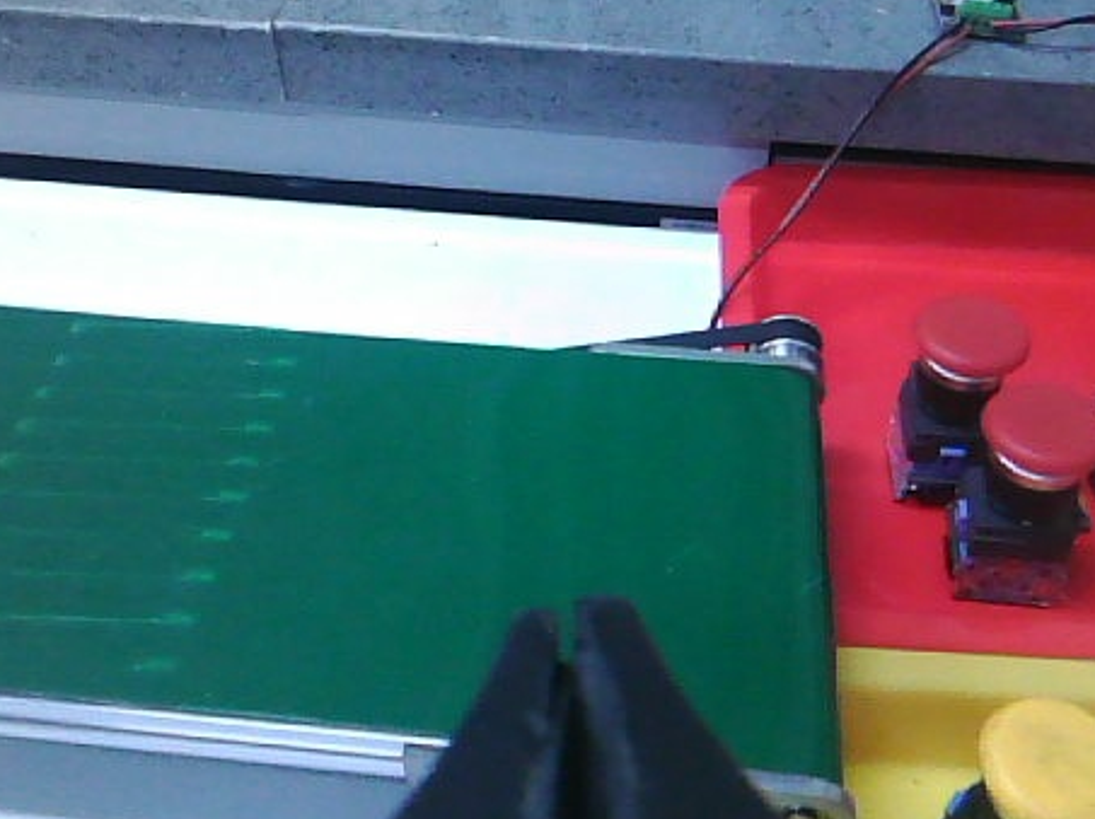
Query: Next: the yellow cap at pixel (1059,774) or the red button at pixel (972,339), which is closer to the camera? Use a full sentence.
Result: Of the yellow cap at pixel (1059,774) and the red button at pixel (972,339), nearest the camera position is the yellow cap.
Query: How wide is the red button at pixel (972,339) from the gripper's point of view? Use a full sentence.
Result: Edge to edge, the red button at pixel (972,339) spans 36 mm.
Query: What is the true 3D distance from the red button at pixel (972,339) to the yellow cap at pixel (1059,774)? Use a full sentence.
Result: The estimated distance from the yellow cap at pixel (1059,774) to the red button at pixel (972,339) is 157 mm.
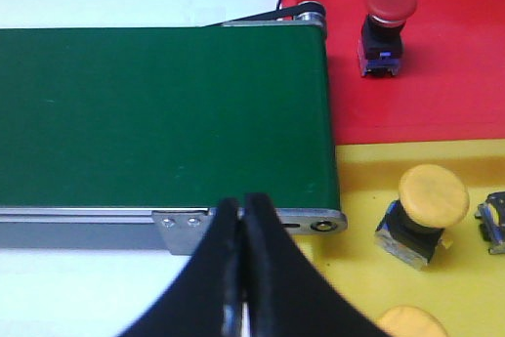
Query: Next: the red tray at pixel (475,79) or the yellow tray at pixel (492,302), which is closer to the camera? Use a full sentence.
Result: Of the red tray at pixel (475,79) and the yellow tray at pixel (492,302), nearest the camera position is the yellow tray.
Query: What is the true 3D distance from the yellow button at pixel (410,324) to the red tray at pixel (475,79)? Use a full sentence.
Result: The estimated distance from the red tray at pixel (475,79) to the yellow button at pixel (410,324) is 241 mm.
